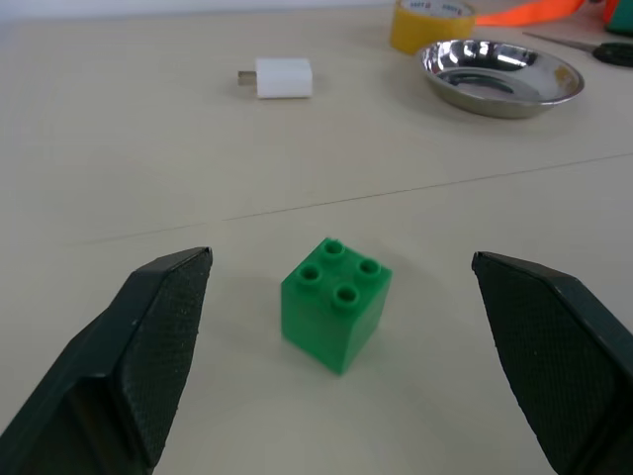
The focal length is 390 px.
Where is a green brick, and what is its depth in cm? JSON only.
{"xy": [336, 315], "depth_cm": 14.5}
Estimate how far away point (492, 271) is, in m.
0.094
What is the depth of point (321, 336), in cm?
15.6
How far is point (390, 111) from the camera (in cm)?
34.0
